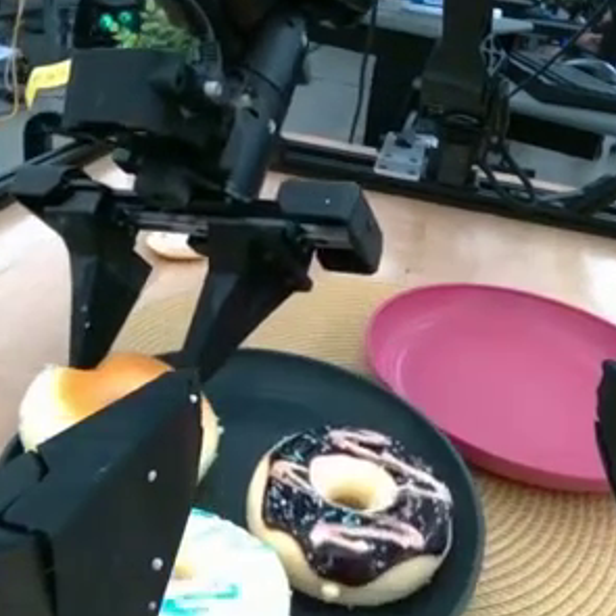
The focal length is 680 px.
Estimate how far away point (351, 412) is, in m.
0.346
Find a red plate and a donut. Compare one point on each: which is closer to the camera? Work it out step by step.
Red plate: pixel (485, 351), depth ≈ 44.2 cm
Donut: pixel (347, 498), depth ≈ 27.0 cm
Depths: 27.0 < 44.2
Closer to the camera: donut
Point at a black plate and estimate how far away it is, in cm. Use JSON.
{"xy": [280, 393], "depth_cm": 35.7}
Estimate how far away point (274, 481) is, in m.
0.269
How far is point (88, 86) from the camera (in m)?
0.272
